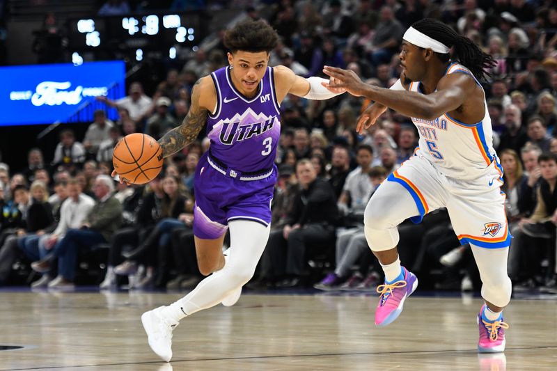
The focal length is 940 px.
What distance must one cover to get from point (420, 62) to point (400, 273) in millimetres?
1301

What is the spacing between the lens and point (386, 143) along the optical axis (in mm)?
11320

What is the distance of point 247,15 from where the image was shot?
58.8 feet

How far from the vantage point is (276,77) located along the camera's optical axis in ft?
17.7

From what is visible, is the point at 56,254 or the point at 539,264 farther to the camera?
the point at 56,254

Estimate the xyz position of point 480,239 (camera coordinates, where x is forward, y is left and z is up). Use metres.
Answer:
(5.27, -1.13, -0.30)

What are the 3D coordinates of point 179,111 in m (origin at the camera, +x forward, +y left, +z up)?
(14.95, 1.56, 1.18)

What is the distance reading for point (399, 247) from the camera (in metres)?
9.96

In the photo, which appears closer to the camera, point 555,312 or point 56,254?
point 555,312

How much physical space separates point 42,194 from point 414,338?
873cm

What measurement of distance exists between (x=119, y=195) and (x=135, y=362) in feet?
28.5

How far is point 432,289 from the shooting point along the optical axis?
408 inches

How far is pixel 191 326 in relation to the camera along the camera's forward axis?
690 centimetres

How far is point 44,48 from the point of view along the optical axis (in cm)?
1847

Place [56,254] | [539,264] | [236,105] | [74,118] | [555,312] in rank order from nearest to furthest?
[236,105] < [555,312] < [539,264] < [56,254] < [74,118]

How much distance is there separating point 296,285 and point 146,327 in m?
6.13

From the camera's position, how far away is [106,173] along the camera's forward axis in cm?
1398

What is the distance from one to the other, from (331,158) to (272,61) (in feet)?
13.2

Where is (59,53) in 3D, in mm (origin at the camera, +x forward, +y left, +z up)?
(18484, 4291, 2593)

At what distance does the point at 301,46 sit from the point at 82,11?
256 inches

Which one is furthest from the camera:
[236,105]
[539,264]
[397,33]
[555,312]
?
[397,33]

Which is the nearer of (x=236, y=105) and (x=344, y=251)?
(x=236, y=105)

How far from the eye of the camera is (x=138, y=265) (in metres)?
12.1
